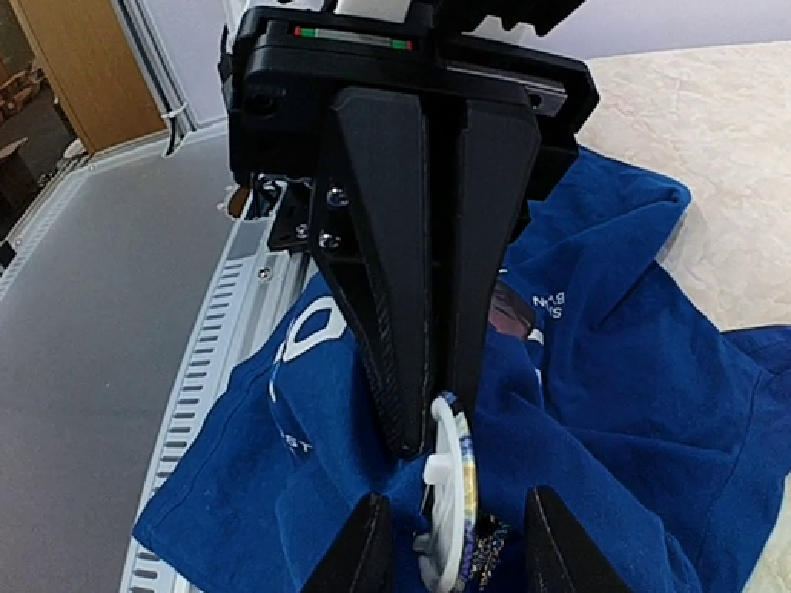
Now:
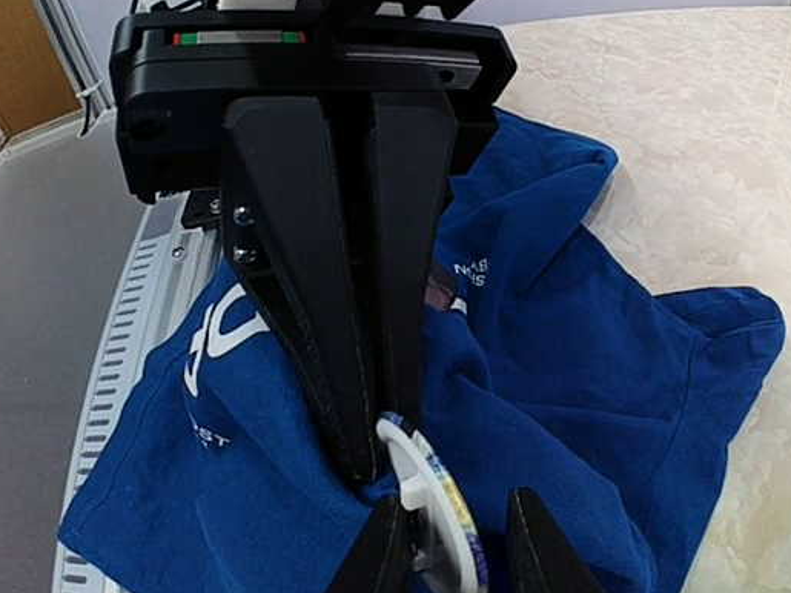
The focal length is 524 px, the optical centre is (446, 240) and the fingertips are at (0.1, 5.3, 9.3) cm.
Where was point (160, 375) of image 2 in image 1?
[245, 389]
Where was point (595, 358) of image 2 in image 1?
[663, 390]
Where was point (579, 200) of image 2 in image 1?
[653, 237]
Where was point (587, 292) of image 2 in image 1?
[658, 327]
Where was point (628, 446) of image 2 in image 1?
[690, 475]
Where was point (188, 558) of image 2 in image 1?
[260, 561]
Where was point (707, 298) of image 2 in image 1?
[772, 335]
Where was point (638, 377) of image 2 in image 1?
[702, 409]
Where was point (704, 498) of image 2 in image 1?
[758, 529]
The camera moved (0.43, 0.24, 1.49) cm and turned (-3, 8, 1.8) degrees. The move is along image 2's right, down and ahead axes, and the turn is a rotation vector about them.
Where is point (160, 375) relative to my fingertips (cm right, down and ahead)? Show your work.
Same point in image 1: (245, 389)
Lens distortion: too large to triangulate
Depth ≈ 25.0 cm
Right of the camera ≈ -15.6 cm
Down from the camera ≈ 7.3 cm
From the fingertips = (right, down, depth) − fingertips = (-15.6, 7.3, 25.0) − (0.1, 5.3, 9.3) = (-15.7, 2.0, 15.7) cm
Between the fingers? no
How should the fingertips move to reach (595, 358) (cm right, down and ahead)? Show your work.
Same point in image 1: (663, 390)
Lens distortion: too large to triangulate
Depth ≈ 24.7 cm
Right of the camera ≈ 7.3 cm
Down from the camera ≈ 5.8 cm
From the fingertips = (right, down, depth) − fingertips = (7.3, 5.8, 24.7) − (0.1, 5.3, 9.3) = (7.2, 0.5, 15.4) cm
Between the fingers? no
